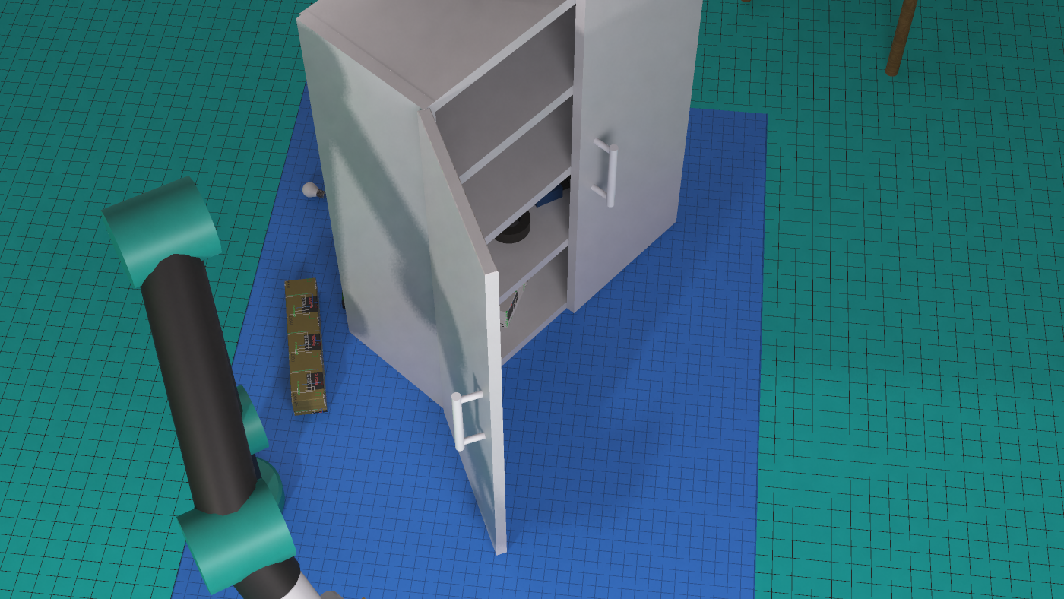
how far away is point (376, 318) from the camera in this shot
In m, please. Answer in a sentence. Along the camera's viewing axis, point (376, 318) is 2.09 m out.
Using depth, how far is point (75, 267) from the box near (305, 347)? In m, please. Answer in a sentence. The segment joining point (75, 267) and the box near (305, 347) has a length of 1.15 m.
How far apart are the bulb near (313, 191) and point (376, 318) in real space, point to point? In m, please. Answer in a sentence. The actual distance between the bulb near (313, 191) and point (376, 318) is close to 0.32 m.
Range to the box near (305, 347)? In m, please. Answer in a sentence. Judging by eye, the box near (305, 347) is 2.14 m from the camera.
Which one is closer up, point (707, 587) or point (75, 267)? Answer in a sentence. Out of point (707, 587) and point (75, 267), closest to the camera is point (707, 587).
